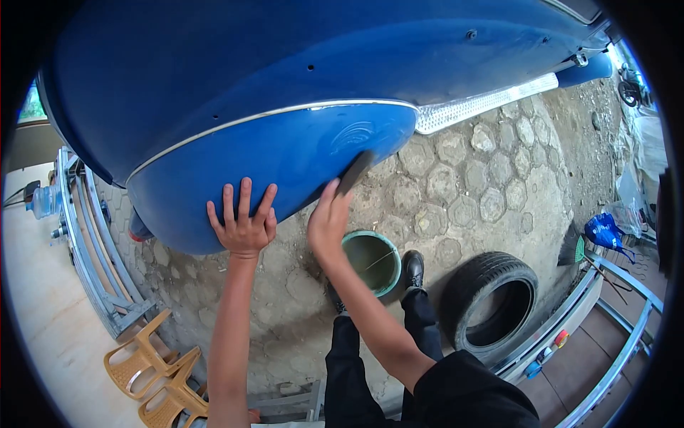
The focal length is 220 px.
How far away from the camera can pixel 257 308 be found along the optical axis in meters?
1.182

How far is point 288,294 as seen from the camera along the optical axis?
1.158 metres

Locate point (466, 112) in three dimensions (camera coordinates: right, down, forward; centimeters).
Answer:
(52.4, -45.6, 71.3)

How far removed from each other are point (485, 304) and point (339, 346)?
1.039 meters

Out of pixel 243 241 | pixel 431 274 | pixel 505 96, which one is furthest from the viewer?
pixel 431 274

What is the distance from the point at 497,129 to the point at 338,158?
3.681ft

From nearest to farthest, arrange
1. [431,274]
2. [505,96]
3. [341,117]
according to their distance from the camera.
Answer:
[341,117]
[505,96]
[431,274]

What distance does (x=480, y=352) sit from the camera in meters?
0.885

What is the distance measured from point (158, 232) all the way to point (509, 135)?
61.59 inches

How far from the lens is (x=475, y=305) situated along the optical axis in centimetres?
83.8

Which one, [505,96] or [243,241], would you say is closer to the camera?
[243,241]

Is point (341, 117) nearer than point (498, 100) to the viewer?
Yes

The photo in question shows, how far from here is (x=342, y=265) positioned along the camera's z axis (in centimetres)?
34.0

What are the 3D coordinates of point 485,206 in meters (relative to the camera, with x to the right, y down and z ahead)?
(0.789, -0.086, 0.999)

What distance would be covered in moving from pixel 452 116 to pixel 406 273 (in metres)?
0.767

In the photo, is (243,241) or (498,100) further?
(498,100)

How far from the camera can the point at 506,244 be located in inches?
40.28

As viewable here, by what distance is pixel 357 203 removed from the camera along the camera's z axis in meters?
1.030

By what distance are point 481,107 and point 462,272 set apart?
82.0 centimetres

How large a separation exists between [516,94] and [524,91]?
0.087 metres

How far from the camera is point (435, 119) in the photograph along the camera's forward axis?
721 millimetres

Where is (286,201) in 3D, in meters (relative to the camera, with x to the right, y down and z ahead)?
(-0.085, -0.034, 0.343)

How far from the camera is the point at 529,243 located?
39.69 inches
